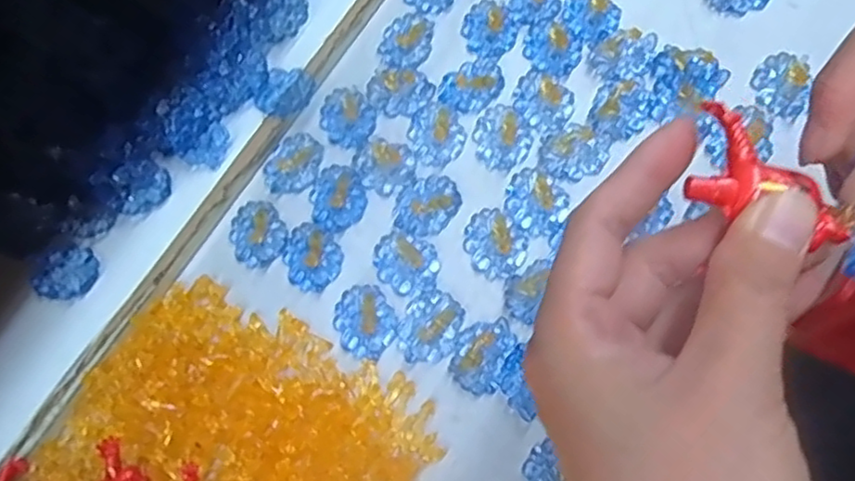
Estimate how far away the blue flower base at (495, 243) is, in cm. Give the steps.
Endpoints: (495, 208), (495, 278)
Physical span: about 3.6 cm
Apparent span = 278 - 208 = 70 px
Focal length: about 650 px
Distance = focal length * physical span / apparent span = 650 * 3.6 / 70 = 33.4 cm
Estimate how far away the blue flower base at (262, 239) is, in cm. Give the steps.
Endpoints: (259, 201), (259, 268)
Physical span: about 3.7 cm
Apparent span = 268 - 201 = 67 px
Distance = focal length * physical span / apparent span = 650 * 3.7 / 67 = 35.9 cm
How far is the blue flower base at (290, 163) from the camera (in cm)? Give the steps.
Endpoints: (295, 133), (295, 193)
Physical span: about 3.3 cm
Apparent span = 193 - 133 = 60 px
Distance = focal length * physical span / apparent span = 650 * 3.3 / 60 = 35.8 cm
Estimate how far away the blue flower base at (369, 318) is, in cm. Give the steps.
Endpoints: (368, 284), (368, 358)
Physical span: about 3.7 cm
Apparent span = 358 - 284 = 74 px
Distance = focal length * physical span / apparent span = 650 * 3.7 / 74 = 32.5 cm
